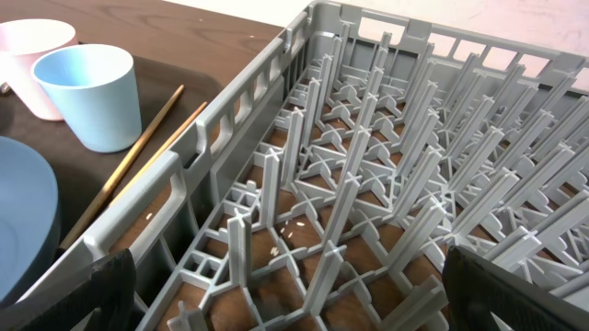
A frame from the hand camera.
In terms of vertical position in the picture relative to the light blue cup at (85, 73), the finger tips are further down.
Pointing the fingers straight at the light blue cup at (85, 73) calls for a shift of 19.9 cm left and 3.3 cm up.
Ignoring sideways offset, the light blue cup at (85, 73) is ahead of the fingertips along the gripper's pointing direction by 22.1 cm.
